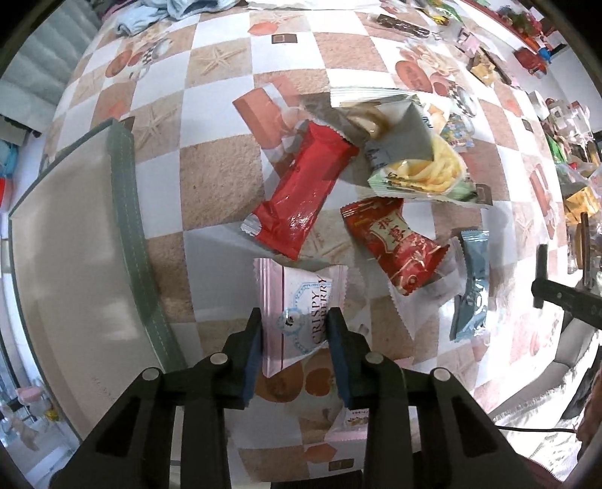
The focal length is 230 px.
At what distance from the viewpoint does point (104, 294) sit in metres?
0.132

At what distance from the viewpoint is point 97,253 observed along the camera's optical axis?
0.136 metres

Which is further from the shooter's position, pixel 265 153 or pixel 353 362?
pixel 265 153

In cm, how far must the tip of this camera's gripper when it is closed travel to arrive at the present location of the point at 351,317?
4.4

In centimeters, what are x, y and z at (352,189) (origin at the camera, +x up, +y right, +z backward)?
(4.6, 3.8, -15.0)

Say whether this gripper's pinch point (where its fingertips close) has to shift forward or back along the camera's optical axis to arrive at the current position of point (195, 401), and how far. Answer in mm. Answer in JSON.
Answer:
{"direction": "back", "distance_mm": 76}

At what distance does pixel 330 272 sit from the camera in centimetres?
13.6

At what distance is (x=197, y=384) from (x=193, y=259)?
0.332 ft

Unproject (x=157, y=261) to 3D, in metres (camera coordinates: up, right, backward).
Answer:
(-0.004, -0.099, -0.145)

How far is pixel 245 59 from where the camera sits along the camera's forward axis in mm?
146

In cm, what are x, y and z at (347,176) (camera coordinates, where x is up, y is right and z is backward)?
(5.5, 3.6, -15.0)

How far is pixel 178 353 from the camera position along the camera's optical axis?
14.5 cm

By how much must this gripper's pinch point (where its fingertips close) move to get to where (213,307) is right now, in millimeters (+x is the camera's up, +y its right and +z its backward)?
(1, -55, -17)

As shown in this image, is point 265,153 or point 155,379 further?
point 265,153

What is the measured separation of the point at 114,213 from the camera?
0.450ft

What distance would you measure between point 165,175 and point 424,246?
0.187 meters

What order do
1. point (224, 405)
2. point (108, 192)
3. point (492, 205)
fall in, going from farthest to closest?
point (492, 205), point (108, 192), point (224, 405)

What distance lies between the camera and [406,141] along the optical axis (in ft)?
0.373

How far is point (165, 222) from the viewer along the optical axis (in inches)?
5.73

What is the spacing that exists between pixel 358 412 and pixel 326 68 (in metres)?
0.287

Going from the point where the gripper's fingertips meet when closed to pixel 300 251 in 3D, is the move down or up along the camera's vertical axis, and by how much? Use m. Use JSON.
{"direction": "up", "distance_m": 0.038}

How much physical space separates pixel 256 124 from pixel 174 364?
18.4 cm

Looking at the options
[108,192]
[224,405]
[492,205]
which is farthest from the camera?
[492,205]

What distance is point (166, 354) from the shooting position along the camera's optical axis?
13.6 cm

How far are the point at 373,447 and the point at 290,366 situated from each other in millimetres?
117

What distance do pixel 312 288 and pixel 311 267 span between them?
3.6 cm

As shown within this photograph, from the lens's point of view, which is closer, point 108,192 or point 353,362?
point 353,362
